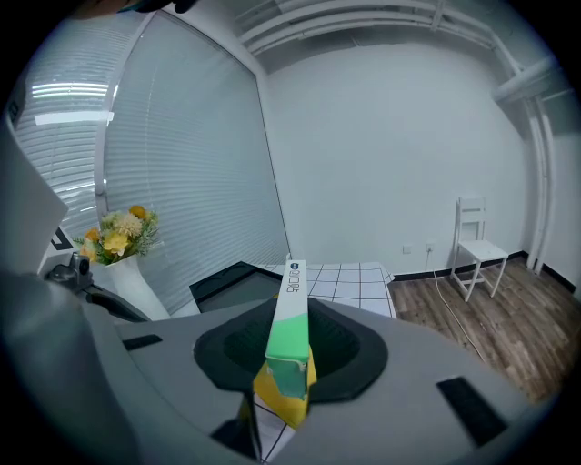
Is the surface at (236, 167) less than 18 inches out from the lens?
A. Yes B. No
B
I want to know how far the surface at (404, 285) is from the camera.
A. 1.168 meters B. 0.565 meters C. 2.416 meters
A
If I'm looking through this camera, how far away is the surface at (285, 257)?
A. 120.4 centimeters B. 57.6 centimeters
A
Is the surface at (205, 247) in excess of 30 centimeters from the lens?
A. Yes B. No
A
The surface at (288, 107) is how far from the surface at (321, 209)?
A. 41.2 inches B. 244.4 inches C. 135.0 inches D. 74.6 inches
A
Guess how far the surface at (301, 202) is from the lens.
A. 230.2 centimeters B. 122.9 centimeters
B
